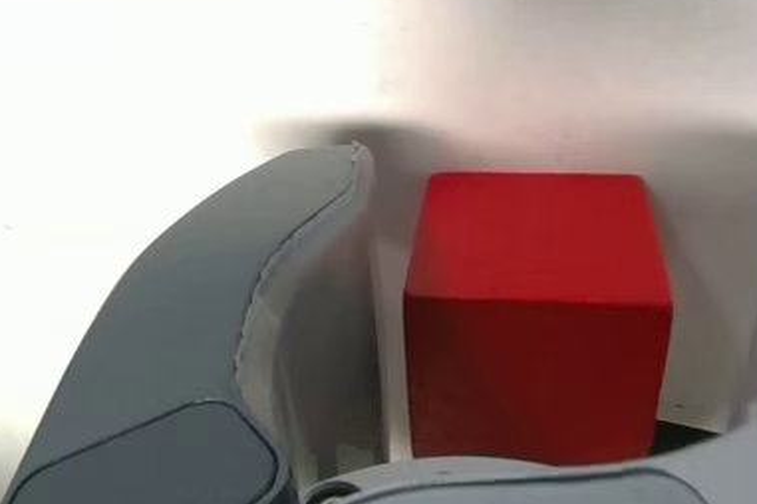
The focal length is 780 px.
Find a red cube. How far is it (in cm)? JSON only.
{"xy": [537, 298], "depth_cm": 11.5}
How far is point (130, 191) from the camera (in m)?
0.167
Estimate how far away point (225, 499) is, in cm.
6.7
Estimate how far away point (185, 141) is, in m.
0.157
